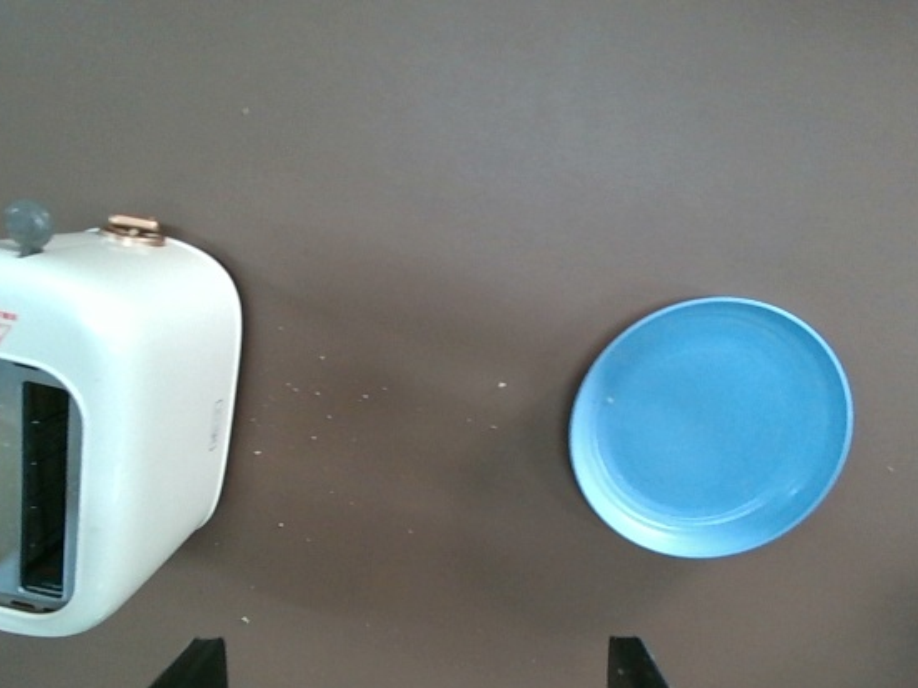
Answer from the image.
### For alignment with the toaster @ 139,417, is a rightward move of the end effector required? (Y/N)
N

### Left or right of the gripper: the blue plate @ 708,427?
Right, as far as I can tell.

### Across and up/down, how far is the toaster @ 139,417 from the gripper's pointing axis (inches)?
You'd move 6.4 inches left and 1.6 inches up.

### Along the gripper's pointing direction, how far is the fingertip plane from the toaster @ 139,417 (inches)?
Estimated 7.3 inches.

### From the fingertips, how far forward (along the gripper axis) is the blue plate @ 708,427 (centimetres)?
31.9 centimetres.

